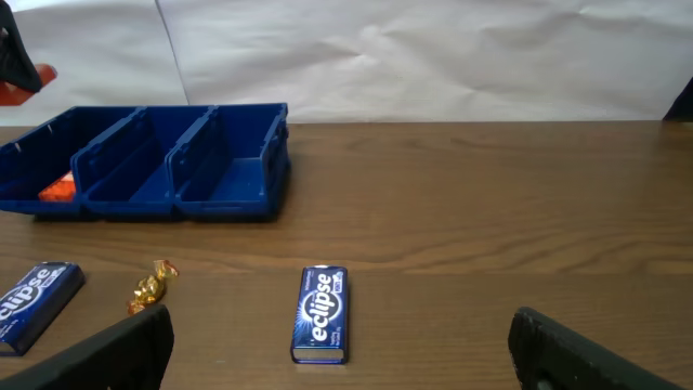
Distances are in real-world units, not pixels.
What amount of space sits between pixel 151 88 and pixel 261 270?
1.407 ft

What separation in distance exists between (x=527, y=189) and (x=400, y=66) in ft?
0.87

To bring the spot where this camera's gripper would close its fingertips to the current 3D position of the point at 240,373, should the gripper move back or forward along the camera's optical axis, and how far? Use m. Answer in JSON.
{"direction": "forward", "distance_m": 0.154}

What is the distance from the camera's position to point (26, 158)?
40.2cm

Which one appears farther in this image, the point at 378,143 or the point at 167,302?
the point at 378,143

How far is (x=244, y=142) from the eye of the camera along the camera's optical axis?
497 mm

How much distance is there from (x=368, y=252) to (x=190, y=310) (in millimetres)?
169

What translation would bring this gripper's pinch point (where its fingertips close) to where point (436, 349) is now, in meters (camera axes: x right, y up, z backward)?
(0.069, -0.083, -0.166)

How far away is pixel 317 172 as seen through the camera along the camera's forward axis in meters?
0.48

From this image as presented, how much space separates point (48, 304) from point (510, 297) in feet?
1.26

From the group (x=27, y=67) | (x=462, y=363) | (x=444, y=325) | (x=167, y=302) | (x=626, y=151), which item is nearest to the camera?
(x=462, y=363)

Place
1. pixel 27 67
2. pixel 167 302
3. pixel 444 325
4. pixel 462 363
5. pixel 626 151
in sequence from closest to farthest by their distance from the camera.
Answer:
pixel 462 363 < pixel 444 325 < pixel 167 302 < pixel 27 67 < pixel 626 151

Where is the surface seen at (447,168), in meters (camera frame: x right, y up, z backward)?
(0.139, 0.040, -0.479)

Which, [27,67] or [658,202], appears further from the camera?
[658,202]

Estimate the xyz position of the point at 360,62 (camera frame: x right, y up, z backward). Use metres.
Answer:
(0.024, 0.210, -0.547)

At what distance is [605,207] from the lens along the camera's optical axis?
40.2cm

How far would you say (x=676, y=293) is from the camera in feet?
0.99

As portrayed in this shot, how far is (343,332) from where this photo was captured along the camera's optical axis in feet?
0.84

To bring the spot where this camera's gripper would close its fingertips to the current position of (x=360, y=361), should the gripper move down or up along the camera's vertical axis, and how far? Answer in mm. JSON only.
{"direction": "down", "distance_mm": 89}

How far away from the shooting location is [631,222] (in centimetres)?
38.0

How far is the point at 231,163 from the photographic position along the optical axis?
498 millimetres

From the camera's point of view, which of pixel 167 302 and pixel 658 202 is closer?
pixel 167 302

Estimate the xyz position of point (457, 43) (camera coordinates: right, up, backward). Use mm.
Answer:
(169, 232, -529)

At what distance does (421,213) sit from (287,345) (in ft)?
0.68

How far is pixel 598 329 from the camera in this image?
275 mm

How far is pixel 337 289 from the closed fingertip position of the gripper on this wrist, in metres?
0.19

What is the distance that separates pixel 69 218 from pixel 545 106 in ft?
2.28
